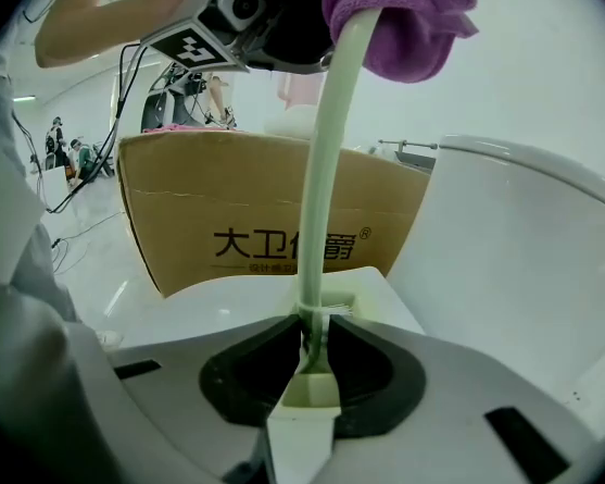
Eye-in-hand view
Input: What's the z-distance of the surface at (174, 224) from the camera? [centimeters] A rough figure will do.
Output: 32 cm
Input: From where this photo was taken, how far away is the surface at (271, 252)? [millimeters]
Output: 390 mm
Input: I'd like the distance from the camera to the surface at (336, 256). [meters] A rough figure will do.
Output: 0.46 m
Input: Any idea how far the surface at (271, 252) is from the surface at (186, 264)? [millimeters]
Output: 222 mm
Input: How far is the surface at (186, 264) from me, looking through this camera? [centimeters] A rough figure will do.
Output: 37 cm
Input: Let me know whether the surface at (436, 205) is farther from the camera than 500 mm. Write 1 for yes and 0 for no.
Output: 0
